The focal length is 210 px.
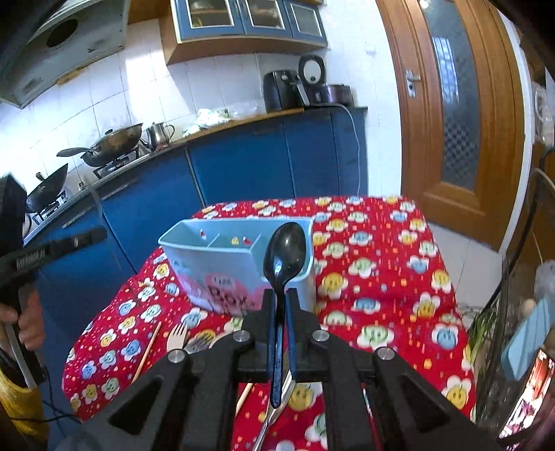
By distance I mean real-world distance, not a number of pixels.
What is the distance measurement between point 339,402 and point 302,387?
0.157 m

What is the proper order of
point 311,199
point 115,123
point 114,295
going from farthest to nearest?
point 115,123, point 114,295, point 311,199

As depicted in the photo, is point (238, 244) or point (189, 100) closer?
point (238, 244)

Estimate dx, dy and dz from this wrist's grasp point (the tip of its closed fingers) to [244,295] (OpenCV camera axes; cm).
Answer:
(-4.0, 2.6, 10.6)

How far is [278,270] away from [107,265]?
2.707ft

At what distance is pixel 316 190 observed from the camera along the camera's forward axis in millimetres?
1205

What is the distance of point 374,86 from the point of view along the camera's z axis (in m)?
1.048

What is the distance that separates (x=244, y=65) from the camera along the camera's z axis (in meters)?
1.067

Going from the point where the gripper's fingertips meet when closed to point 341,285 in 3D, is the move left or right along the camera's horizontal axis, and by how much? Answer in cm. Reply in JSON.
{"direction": "right", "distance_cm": 8.4}

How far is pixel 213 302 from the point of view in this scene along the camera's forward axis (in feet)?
0.871

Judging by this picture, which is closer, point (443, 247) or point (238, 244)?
point (238, 244)

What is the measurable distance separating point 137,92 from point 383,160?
5.477 feet

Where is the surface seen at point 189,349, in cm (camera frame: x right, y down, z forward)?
(-10.6, 12.9, 21.4)

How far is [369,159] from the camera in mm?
1422

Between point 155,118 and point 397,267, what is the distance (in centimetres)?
130.5

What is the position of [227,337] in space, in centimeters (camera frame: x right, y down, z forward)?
(-2.0, 3.8, 7.7)

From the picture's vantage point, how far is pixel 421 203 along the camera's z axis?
1.215m

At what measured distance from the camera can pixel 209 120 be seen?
738mm

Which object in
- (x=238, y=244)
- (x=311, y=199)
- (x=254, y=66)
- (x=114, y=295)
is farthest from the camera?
(x=254, y=66)

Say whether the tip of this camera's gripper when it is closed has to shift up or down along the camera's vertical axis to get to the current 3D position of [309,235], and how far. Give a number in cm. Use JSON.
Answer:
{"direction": "up", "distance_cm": 4.3}

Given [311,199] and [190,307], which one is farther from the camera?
[311,199]

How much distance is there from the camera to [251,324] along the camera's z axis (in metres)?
0.089

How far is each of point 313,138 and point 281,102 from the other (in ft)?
0.999

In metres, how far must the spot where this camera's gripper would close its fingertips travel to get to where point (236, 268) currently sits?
0.094

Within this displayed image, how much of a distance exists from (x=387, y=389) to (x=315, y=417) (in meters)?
0.145

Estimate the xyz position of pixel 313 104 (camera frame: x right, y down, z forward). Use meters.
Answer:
(0.209, -0.822, 1.085)

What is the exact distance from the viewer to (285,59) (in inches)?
47.28
